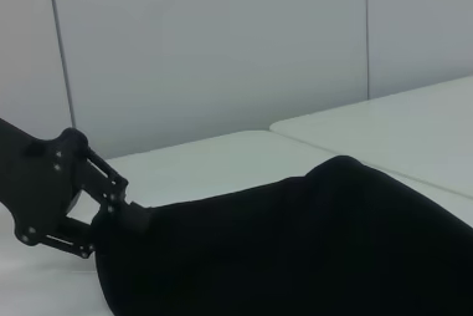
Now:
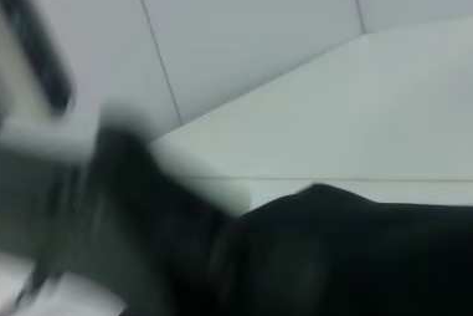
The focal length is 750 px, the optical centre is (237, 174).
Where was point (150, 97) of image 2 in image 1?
[344, 62]
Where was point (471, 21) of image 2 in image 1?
out of view
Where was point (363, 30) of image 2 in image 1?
out of view
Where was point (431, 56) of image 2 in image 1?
out of view
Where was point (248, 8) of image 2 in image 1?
out of view
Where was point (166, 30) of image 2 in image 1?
out of view
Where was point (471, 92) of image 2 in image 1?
out of view
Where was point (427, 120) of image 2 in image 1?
out of view
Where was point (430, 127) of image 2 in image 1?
out of view
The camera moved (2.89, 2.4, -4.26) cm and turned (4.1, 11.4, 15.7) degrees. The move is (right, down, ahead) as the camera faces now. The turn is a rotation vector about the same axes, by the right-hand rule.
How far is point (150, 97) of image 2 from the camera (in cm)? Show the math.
In image 1: (344, 62)
Lens distortion: small
Corrected for the turn = (344, 62) rotated by (-4.1, -11.4, -15.7) degrees = (169, 112)
Disparity in x = 169 - 150 = 19 px
Pixels from centre = 169 - 237 = -68 px
Depth = (focal length * move right - pixels from centre * move ahead) / disparity = (750 * 2.89 - (-68) * (-4.26)) / 19 = (2167.5 - 289.68) / 19 = 1877.82 / 19 = 98.8 cm
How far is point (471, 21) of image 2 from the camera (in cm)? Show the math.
In image 1: out of view, so can't triangulate
Estimated depth: about 111.4 cm
